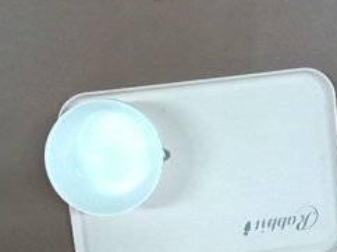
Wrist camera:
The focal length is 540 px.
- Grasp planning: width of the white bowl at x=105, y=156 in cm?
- About 12.2 cm
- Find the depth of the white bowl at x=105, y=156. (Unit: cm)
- About 58.3 cm
